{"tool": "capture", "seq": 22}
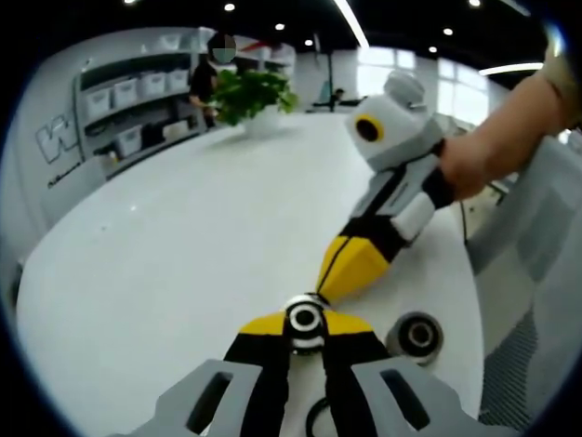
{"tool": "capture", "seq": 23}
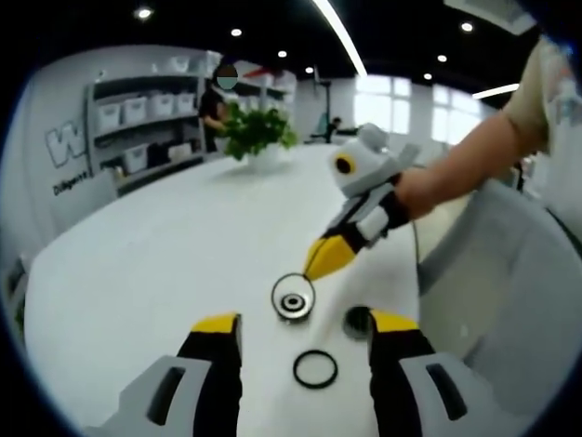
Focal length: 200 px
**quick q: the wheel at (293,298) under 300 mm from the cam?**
Yep.

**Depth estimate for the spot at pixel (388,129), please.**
Around 3970 mm.

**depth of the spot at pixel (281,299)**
Around 220 mm.

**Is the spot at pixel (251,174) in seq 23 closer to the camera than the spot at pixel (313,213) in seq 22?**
Nope.

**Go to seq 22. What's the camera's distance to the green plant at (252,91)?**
Around 580 mm.

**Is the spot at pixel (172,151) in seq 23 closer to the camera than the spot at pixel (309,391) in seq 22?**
Nope.

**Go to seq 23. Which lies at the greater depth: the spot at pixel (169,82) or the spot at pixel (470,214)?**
The spot at pixel (169,82).

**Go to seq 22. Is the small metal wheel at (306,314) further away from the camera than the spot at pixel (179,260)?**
Nope.

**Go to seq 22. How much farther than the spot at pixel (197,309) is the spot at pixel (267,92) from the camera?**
Around 446 mm.

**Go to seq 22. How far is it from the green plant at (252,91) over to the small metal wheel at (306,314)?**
Around 700 mm.

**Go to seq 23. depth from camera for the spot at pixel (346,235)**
Around 183 mm.

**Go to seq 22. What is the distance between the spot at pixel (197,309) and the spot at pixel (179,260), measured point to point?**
Around 75 mm.

